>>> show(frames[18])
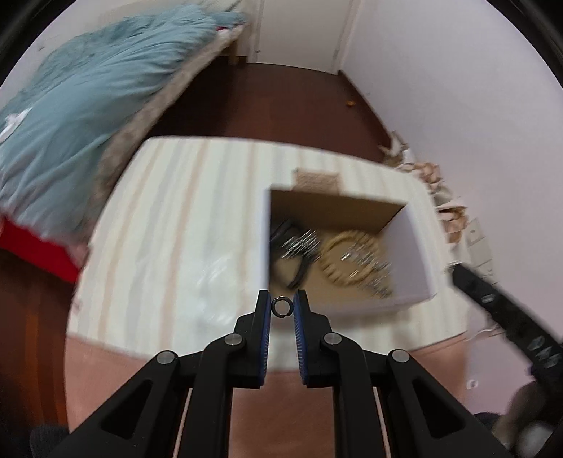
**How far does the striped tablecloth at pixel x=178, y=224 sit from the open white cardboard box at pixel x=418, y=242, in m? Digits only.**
0.290

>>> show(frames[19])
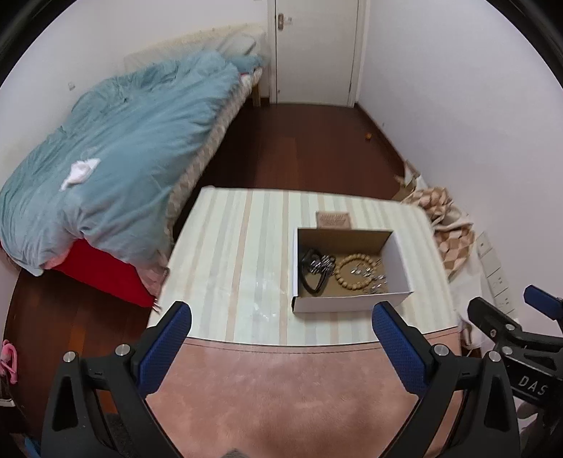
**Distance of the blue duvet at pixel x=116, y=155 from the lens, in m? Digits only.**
0.378

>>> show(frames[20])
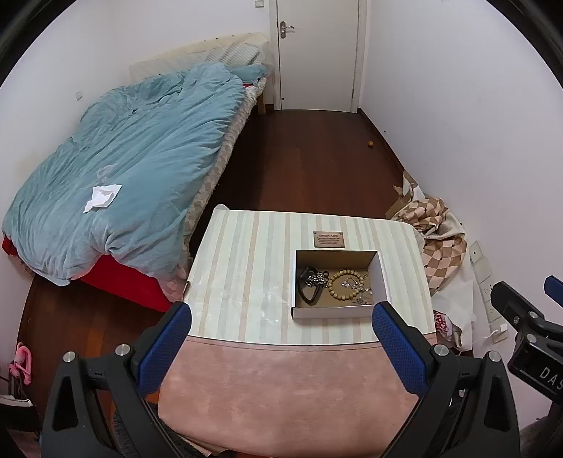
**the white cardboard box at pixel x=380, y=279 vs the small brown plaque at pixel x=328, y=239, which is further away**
small brown plaque

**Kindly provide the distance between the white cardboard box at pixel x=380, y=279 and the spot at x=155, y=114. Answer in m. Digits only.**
1.341

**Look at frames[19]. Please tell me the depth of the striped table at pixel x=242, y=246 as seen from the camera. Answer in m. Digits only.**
0.419

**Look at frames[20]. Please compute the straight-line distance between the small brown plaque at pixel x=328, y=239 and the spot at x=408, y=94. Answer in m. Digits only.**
1.328

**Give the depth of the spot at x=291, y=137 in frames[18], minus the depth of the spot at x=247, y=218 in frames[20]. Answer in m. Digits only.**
0.534

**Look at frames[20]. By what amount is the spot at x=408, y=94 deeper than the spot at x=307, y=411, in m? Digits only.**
0.820

